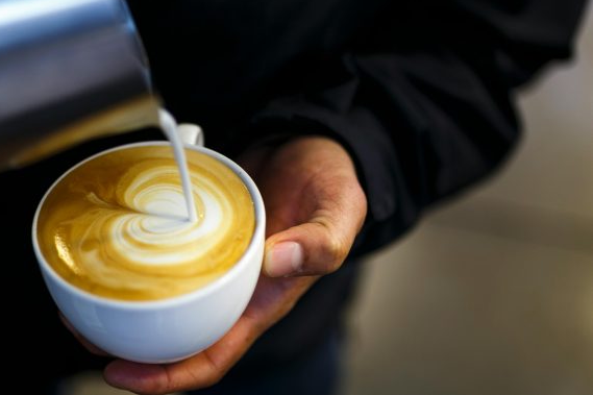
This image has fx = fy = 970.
### The spot at 403,159 or the white ceramic cup, farther from camera?
spot at 403,159

### Which one's nearer, the cup rim or the spot at 159,55?
cup rim

### How far from the camera would you say the spot at 129,221 is, in cm? Digits only.
46.3

### Does the spot at 480,155 sit beyond the 100 cm mark from the camera? (yes/no)
no

### Measure the straight-line distance from the cup rim at 175,299 to the white ceramic cup at 164,315. (Unit: cm) Digits only.
0.8

